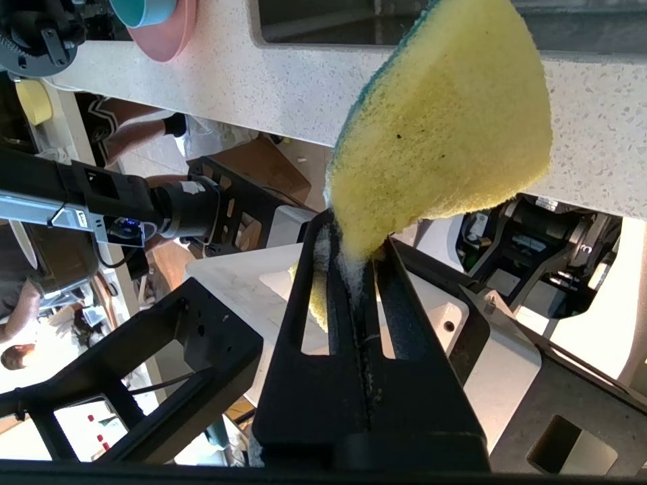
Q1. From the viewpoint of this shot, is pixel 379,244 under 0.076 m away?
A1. No

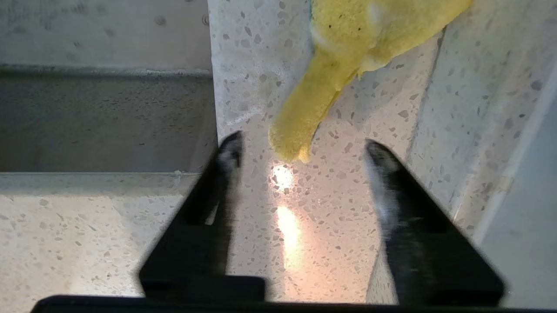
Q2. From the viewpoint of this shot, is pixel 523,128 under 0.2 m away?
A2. Yes

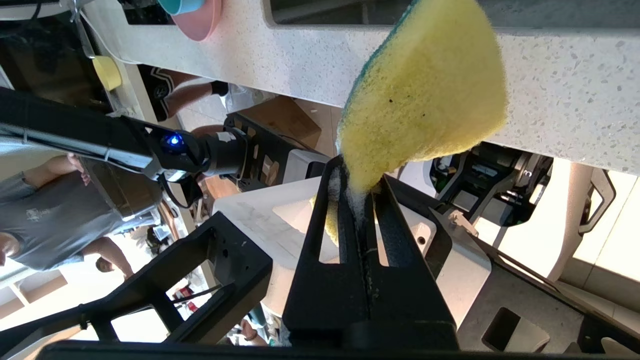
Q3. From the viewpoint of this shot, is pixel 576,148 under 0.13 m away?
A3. No

